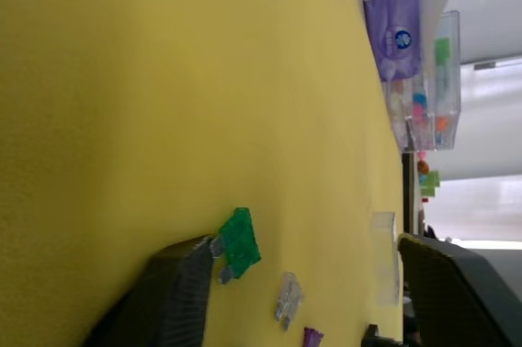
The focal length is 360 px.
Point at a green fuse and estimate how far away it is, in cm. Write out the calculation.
Pixel: (234, 241)
Edges: (227, 220), (241, 275)
Size in pixels = sqrt((241 - 227)^2 + (275 - 220)^2) = 57 px
True size ≈ 1.8 cm
Distance from the camera = focal length * true size / size in pixels = 360 * 1.8 / 57 = 11.4 cm
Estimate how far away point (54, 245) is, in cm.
6.1
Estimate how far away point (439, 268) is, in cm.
7.7
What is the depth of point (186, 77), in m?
0.094
